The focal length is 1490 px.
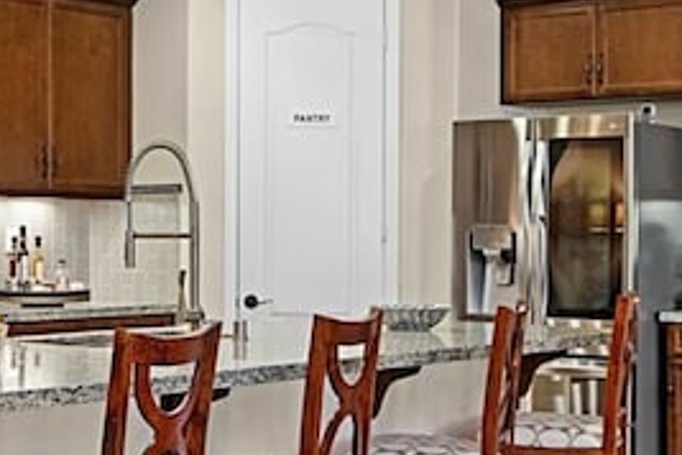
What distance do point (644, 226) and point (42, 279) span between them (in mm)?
2776

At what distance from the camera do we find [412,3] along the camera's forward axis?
7126 mm

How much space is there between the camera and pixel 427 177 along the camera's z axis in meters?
7.13

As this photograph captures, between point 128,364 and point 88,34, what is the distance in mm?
4286

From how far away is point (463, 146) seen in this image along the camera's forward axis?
7.01 metres

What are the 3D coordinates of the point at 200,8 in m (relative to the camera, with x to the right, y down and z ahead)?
(-0.67, -1.04, 7.04)

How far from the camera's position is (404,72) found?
7121 millimetres

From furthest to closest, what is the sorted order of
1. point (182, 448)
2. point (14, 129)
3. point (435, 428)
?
point (14, 129), point (435, 428), point (182, 448)

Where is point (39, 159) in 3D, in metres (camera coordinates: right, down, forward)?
(-1.39, -0.31, 6.78)

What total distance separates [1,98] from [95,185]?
2.30 ft

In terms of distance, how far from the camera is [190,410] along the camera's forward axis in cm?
319

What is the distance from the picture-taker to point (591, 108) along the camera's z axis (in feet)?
24.5

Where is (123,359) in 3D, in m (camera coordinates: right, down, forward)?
(-0.44, 0.26, 2.97)

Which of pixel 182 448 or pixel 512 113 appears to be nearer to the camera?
pixel 182 448

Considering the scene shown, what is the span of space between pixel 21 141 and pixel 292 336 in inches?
95.7

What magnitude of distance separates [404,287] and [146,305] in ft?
4.02

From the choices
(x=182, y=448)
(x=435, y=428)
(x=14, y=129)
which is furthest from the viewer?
(x=14, y=129)

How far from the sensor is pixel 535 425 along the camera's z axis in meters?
4.80

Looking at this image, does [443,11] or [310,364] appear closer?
[310,364]

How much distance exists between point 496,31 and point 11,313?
2813mm

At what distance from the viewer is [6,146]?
6.62 meters

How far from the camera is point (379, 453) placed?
4.24 meters

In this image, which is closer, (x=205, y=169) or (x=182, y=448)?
(x=182, y=448)
